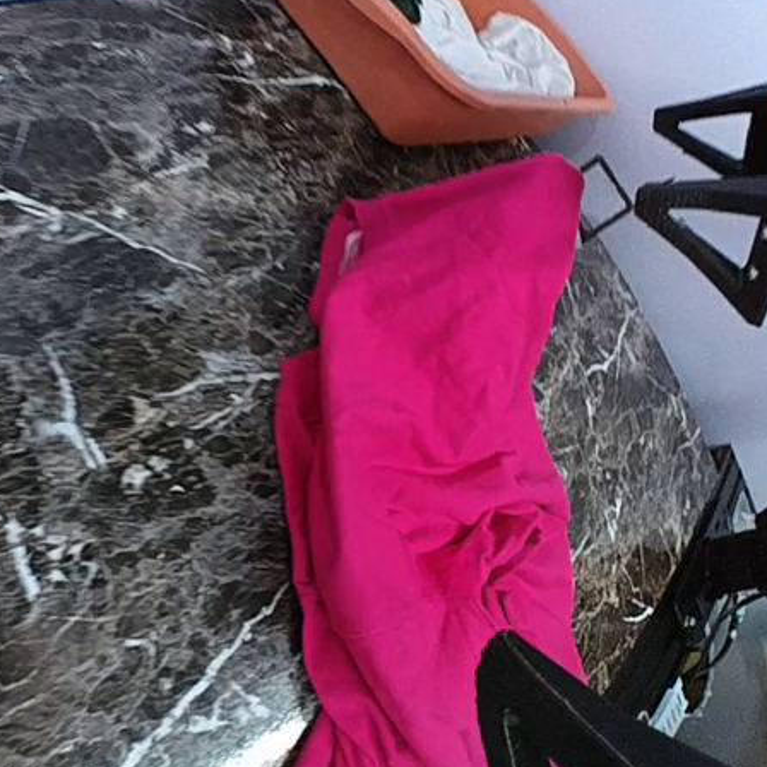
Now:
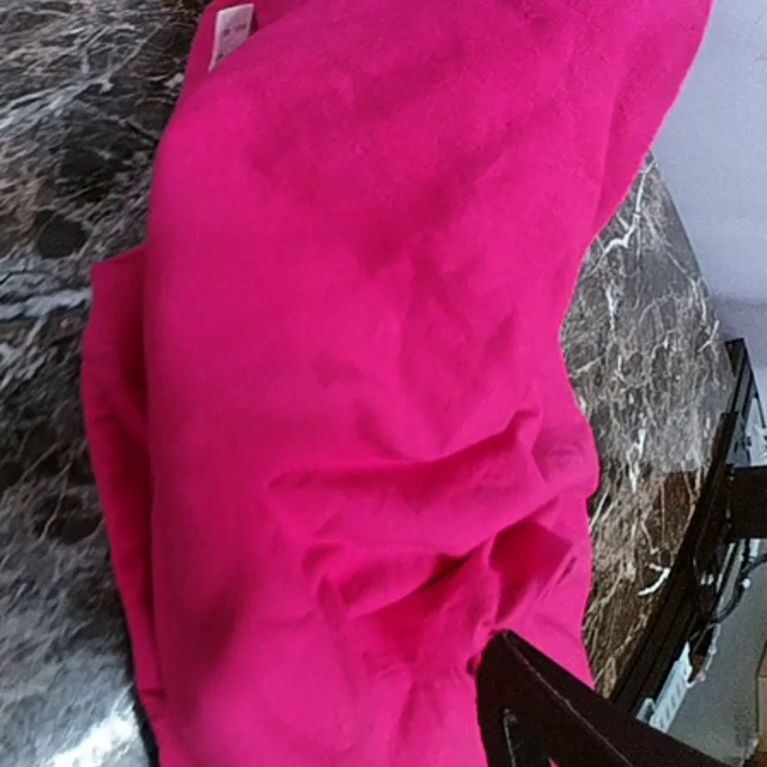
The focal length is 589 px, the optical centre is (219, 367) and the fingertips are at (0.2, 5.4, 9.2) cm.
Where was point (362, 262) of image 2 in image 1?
[413, 360]
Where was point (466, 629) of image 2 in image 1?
[476, 563]
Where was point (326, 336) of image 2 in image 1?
[398, 393]
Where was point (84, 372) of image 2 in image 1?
[277, 410]
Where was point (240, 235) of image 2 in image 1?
[361, 343]
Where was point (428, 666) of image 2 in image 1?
[456, 596]
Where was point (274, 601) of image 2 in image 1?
[370, 520]
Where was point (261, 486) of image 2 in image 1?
[366, 464]
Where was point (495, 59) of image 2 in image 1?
[468, 265]
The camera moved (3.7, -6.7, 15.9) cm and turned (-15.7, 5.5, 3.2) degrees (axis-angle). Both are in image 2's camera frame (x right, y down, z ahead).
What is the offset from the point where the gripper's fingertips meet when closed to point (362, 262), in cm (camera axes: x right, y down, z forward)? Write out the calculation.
Match in image 1: (413, 360)
Lens distortion: small
Corrected for the turn = (413, 360) rotated by (15.7, -5.5, -3.2) degrees = (354, 187)
Parallax in y = 187 − 262 = -75 px
Pixels from centre = 187 − 367 = -180 px
Depth = (focal length × move down − pixels from centre × move ahead) ÷ parallax = (589 × (-6.7) − (-180) × 15.9) ÷ (-75) = (-3946.3 − (-2862)) ÷ (-75) = -1084.3 ÷ (-75) = 14.5 cm
Right of the camera = (x − centre x) × depth ÷ focal length = (362 − 219) × 14.5 ÷ 589 = 3.5 cm
Down from the camera = (y − centre y) × depth ÷ focal length = (262 − 367) × 14.5 ÷ 589 = -2.6 cm
Offset = (right, down, depth) − fingertips = (3.5, -2.6, 14.5) − (0.2, 5.4, 9.2) = (3.3, -8.0, 5.3) cm
Between the fingers? no
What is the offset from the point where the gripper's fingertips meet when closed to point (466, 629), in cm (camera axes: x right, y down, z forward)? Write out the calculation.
Match in image 1: (476, 563)
Lens distortion: significant, but it mostly cancels in the depth
Corrected for the turn = (476, 563) rotated by (15.7, -5.5, -3.2) degrees = (406, 379)
Parallax in y = 379 − 629 = -250 px
Pixels from centre = 379 − 367 = 12 px
Depth = (focal length × move down − pixels from centre × move ahead) ÷ parallax = (589 × (-6.7) − 12 × 15.9) ÷ (-250) = (-3946.3 − 190.8) ÷ (-250) = -4137.1 ÷ (-250) = 16.5 cm
Right of the camera ≈ 8.0 cm
Down from the camera ≈ 8.4 cm
Offset = (right, down, depth) − fingertips = (8.0, 8.4, 16.5) − (0.2, 5.4, 9.2) = (7.8, 3.0, 7.3) cm
Between the fingers? no
